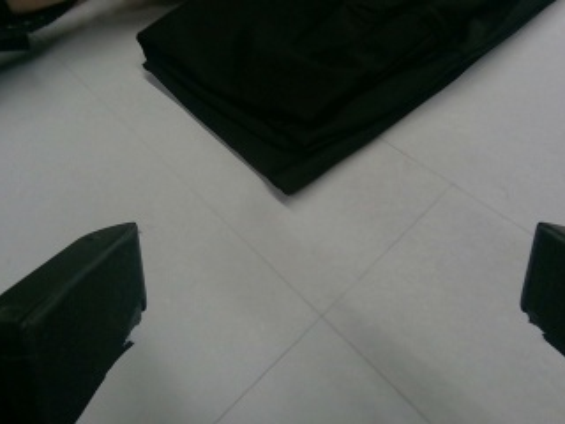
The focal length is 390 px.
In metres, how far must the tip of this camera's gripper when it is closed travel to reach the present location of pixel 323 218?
0.078

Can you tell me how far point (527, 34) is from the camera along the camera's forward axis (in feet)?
0.781

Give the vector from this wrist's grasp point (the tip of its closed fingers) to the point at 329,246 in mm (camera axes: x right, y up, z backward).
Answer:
(9, -10, -69)

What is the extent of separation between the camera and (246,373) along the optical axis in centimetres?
15.6

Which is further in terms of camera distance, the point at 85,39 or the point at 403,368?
the point at 85,39

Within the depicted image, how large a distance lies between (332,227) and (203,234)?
0.211 feet

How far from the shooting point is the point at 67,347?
0.209 feet

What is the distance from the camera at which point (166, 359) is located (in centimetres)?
16.4

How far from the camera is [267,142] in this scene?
213 millimetres

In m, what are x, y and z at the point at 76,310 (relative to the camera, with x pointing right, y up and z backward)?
(-0.035, -0.017, -0.066)

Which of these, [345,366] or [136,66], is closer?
[345,366]

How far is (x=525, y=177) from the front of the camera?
0.608ft

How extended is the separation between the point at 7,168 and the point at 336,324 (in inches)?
8.72

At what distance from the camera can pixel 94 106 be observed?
261 millimetres

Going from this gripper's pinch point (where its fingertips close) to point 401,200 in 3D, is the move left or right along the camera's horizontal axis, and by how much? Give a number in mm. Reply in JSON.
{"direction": "right", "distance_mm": 46}

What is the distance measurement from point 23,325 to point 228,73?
0.675ft

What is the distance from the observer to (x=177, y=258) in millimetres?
189

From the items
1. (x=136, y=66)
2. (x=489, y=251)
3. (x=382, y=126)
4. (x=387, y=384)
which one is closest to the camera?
(x=387, y=384)

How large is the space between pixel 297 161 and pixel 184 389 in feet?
0.380

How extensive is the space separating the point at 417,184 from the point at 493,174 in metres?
0.038

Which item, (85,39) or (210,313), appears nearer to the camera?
(210,313)

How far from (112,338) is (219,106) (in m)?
0.176

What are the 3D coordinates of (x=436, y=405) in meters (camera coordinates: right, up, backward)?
(0.058, -0.072, -0.140)

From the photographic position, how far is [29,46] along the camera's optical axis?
305 mm

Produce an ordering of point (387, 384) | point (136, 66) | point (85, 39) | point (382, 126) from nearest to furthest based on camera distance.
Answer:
1. point (387, 384)
2. point (382, 126)
3. point (136, 66)
4. point (85, 39)

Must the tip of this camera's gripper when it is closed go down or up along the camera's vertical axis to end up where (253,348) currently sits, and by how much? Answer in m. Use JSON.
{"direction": "down", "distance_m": 0.051}

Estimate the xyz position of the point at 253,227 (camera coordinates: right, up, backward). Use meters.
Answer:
(-0.014, -0.007, -0.192)
